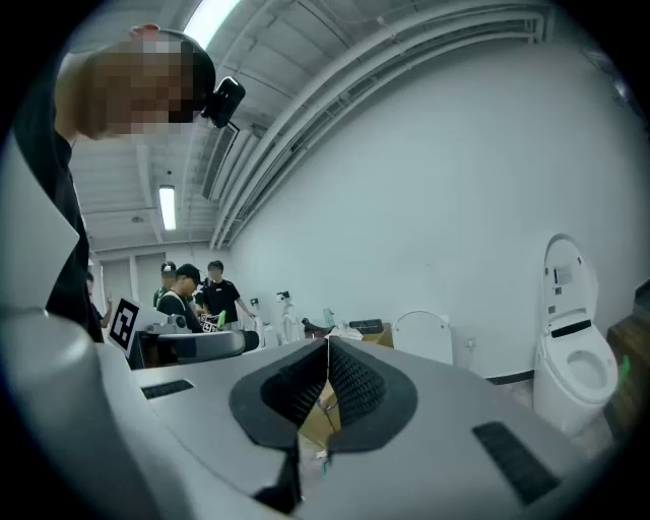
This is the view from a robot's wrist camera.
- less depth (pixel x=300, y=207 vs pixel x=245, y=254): pixel x=300, y=207
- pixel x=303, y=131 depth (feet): 4
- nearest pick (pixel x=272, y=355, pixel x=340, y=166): pixel x=272, y=355
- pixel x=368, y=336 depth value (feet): 4
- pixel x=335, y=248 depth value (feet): 5
